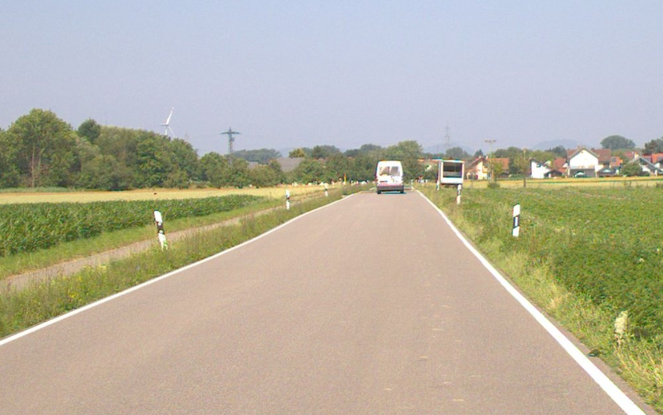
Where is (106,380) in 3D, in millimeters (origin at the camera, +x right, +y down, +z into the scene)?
(-1773, 1357, 18194)

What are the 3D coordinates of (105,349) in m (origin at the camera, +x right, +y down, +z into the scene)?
(-2.11, 1.32, 21.50)

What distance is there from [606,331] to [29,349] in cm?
549

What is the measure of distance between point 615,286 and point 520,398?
31.7ft

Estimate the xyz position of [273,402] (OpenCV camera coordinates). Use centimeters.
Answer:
(-39, 131, 1550)

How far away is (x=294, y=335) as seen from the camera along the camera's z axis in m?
22.2

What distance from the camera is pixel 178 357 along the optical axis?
2016cm

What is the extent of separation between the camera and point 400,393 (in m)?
16.1

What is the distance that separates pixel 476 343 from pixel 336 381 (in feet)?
13.6

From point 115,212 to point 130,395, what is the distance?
53.6m

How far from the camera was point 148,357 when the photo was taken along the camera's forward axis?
20256mm

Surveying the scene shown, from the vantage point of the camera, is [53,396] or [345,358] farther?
[345,358]

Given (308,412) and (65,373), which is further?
(65,373)

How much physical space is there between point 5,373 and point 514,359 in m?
4.29

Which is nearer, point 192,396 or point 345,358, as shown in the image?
point 192,396

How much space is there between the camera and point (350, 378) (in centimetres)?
1734

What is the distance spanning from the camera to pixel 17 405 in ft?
53.3

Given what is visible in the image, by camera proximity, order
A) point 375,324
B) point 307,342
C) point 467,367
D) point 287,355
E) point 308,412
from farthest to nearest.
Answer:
point 375,324, point 307,342, point 287,355, point 467,367, point 308,412

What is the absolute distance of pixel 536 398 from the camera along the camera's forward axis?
51.7 feet

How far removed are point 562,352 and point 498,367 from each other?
68.9 inches

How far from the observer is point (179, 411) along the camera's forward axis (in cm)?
1517

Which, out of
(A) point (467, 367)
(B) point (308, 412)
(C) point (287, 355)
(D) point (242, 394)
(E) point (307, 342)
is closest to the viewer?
(B) point (308, 412)

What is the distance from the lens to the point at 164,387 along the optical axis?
1705cm
